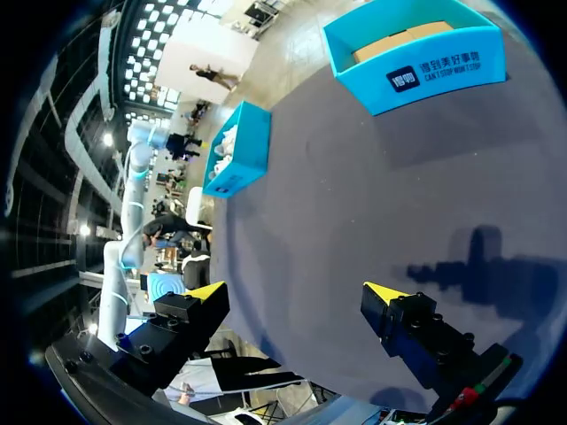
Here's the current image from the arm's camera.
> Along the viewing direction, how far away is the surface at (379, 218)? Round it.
It's 32cm away.
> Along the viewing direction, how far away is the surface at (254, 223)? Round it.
It's 65cm away.
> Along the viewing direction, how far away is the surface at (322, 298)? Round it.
It's 39cm away.
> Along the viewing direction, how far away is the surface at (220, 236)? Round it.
It's 92cm away.
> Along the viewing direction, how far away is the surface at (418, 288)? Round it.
It's 25cm away.
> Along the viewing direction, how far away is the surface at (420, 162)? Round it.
It's 27cm away.
